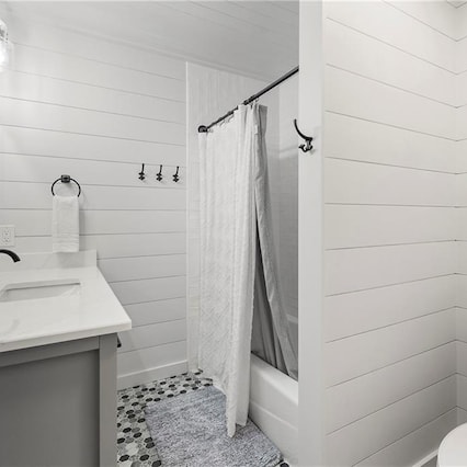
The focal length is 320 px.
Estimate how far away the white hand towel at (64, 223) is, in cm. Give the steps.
Edges: (65, 196), (65, 252)
Real span: about 35.2 cm
Span in pixels = 252 - 196 = 56 px
Distance from the camera = focal length * real span / span in pixels = 320 * 35.2 / 56 = 201.1 cm
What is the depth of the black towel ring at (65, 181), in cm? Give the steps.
Edges: (50, 187), (81, 187)
Real span: about 19.9 cm
Span in pixels = 81 - 50 = 31 px
Distance from the camera = focal length * real span / span in pixels = 320 * 19.9 / 31 = 205.4 cm
